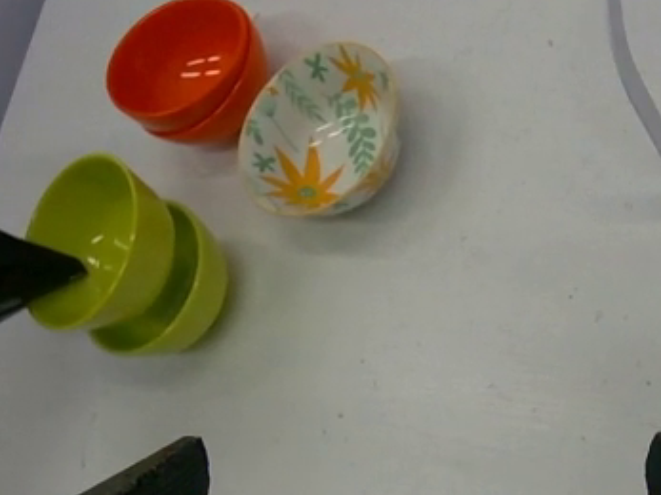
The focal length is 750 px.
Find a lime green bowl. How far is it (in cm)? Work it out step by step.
Pixel: (100, 214)
Endpoints: (100, 155), (100, 326)
Size in pixels = 326 - 155 = 171 px
Actual size ≈ 10.8 cm
Depth = focal length * actual size / size in pixels = 750 * 10.8 / 171 = 47.4 cm
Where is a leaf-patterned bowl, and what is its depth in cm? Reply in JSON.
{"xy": [319, 136], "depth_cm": 52.0}
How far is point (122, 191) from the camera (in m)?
0.486
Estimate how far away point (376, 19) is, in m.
0.544
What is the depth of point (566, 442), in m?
0.400
